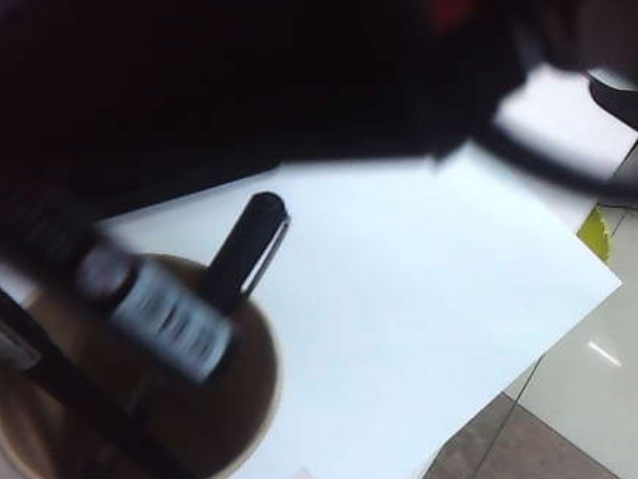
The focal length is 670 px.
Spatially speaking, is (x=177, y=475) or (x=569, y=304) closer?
(x=177, y=475)

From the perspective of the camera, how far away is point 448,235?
357 millimetres

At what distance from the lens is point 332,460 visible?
0.904 ft

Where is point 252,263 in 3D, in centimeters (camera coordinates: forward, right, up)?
(18.7, -1.8, -0.7)

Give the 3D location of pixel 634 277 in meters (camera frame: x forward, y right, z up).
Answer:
(1.366, 0.670, -0.080)

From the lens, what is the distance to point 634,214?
4.823 ft

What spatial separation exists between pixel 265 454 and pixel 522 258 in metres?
0.176

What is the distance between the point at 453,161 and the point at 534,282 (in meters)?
0.087

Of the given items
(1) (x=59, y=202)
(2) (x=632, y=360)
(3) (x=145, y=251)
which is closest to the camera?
(1) (x=59, y=202)

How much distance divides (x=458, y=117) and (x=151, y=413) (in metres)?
0.168

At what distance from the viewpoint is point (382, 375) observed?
0.302 metres

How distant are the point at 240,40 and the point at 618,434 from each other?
48.91 inches

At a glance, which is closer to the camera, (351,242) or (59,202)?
(59,202)

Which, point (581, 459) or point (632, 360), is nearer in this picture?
point (581, 459)

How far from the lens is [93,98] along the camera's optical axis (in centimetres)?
10.1

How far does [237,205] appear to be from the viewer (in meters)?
0.342

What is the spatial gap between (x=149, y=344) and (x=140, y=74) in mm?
59

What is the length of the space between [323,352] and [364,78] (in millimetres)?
219

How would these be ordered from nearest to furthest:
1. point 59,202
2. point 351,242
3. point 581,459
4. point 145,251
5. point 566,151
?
point 59,202
point 145,251
point 351,242
point 566,151
point 581,459

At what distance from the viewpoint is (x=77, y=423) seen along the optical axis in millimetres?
240

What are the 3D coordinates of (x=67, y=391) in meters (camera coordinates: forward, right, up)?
(0.192, -0.069, -0.042)

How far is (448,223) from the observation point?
0.362 m

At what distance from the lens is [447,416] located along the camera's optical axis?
0.296m
